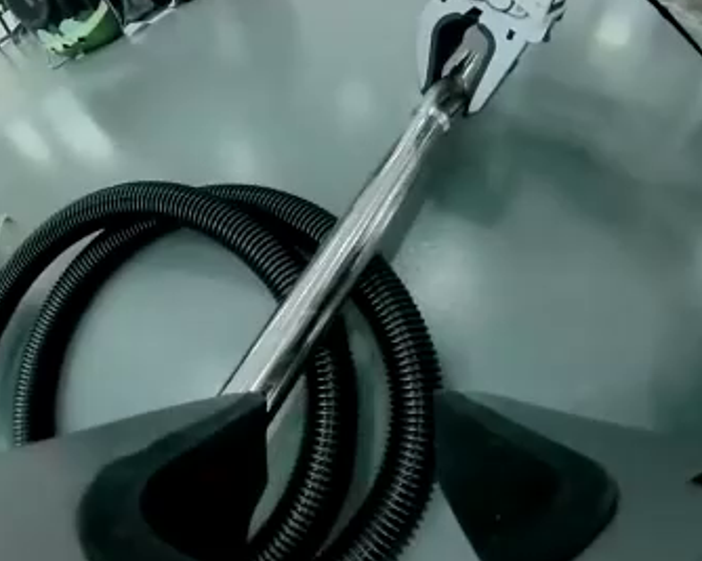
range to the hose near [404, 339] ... 21.6 centimeters
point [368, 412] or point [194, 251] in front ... Point [368, 412]
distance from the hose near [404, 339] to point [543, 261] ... 16.0 centimeters
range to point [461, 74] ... 28.3 centimeters
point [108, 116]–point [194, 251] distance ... 41.7 centimeters
